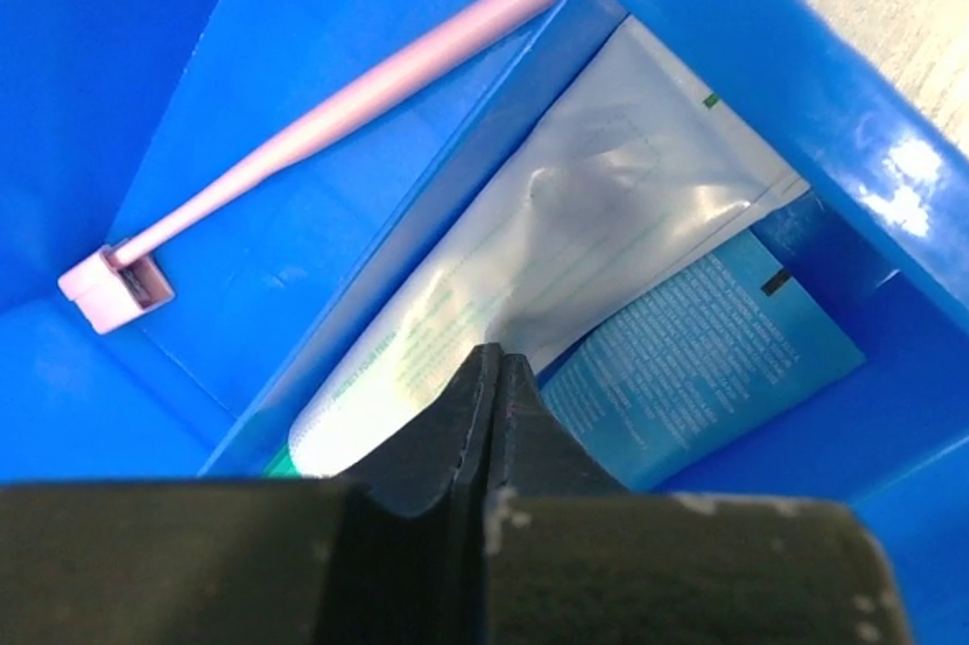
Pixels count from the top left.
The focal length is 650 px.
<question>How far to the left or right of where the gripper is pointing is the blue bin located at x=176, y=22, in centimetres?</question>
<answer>left: 8.4 centimetres</answer>
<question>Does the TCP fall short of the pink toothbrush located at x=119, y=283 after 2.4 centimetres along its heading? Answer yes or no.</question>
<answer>yes</answer>
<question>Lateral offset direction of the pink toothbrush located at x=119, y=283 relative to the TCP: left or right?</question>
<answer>left</answer>
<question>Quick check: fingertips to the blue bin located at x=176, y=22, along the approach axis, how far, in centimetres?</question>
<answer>7.3 centimetres</answer>
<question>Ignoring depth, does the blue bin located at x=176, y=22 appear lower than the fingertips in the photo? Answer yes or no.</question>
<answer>no</answer>
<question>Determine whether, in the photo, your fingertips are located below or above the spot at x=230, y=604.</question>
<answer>above</answer>
